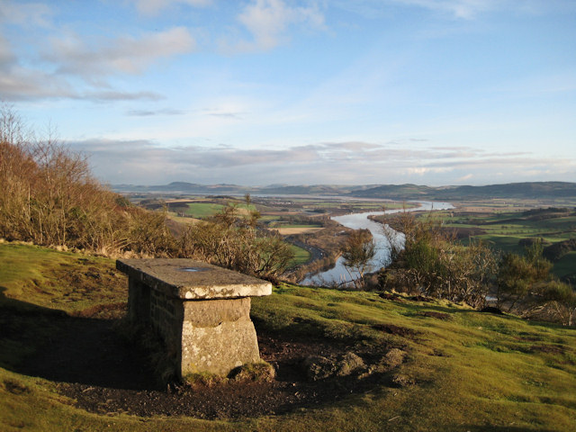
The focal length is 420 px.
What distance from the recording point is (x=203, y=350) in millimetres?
8258

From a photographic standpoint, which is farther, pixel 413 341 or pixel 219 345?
pixel 413 341

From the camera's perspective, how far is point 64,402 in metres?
6.60

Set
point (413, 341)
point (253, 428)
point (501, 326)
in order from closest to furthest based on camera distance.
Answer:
point (253, 428) → point (413, 341) → point (501, 326)

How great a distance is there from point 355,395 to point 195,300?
346 centimetres

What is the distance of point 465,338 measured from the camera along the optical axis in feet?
39.3

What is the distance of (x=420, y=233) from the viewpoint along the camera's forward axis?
35.7m

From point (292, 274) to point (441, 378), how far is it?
1415 inches

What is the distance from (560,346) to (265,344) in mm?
8407

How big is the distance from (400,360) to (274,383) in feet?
9.02

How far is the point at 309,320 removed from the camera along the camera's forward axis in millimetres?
11695

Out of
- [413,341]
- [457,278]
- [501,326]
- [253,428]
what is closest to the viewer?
[253,428]

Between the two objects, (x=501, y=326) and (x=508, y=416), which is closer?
(x=508, y=416)

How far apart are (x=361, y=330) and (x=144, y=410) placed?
593 cm

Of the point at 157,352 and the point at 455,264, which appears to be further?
the point at 455,264

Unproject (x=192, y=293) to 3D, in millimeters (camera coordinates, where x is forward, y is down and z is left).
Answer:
(8023, 1500, 1846)

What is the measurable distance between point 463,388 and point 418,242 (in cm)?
2574

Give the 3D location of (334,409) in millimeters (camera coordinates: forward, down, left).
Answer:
(6500, 3027, -723)

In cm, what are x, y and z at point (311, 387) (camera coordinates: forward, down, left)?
(802, 330, -46)

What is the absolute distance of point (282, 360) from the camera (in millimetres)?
9531

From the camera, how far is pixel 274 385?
816cm

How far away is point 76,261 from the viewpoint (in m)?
18.2

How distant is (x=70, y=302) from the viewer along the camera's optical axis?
13.1 metres
